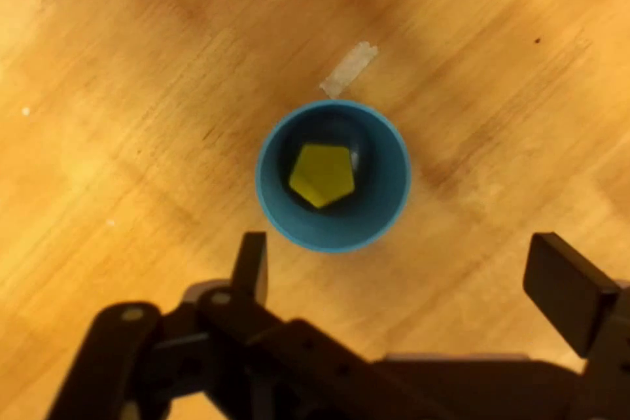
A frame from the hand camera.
Would a 5 centimeters slot accommodate the yellow block widthwise? Answer yes or no. Yes
Give me the depth of the cup. Use cm. 27.2 centimeters
